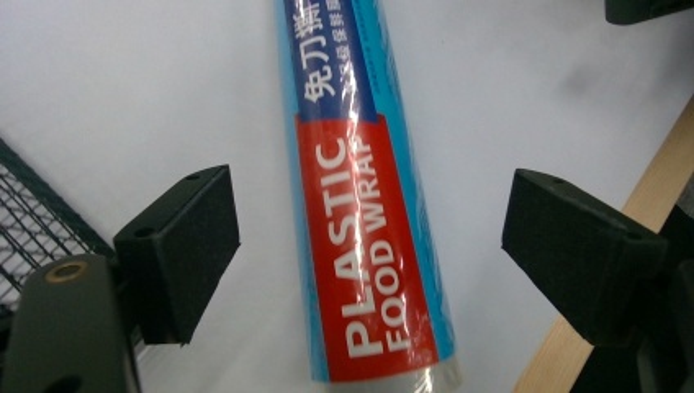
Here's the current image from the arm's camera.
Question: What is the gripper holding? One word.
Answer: Nothing

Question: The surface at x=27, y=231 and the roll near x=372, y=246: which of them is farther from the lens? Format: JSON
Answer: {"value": "surface at x=27, y=231"}

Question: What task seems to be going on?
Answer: Picking up a packaged roll

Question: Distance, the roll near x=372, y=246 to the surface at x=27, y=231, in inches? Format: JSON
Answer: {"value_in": 7.1}

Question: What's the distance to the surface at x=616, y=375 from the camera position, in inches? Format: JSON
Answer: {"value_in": 6.9}

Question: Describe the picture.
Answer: Black gripper jaws are open around a blue and red roll of plastic food wrap on a white surface, with black wire mesh on the left and a strip of light wood on the right.

